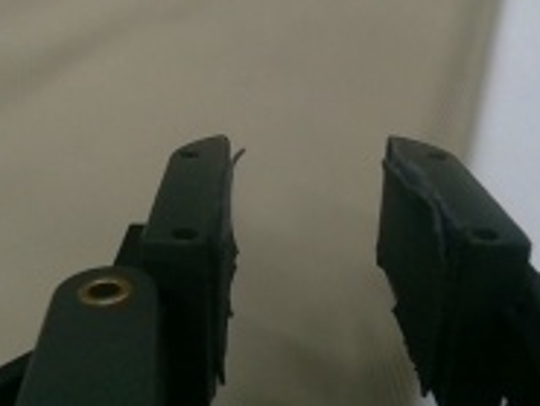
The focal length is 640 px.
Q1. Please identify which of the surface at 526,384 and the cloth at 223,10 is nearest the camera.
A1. Going with the surface at 526,384.

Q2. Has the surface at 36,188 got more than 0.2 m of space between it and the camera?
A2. nope

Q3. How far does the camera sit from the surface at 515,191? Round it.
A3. Close to 0.15 m.

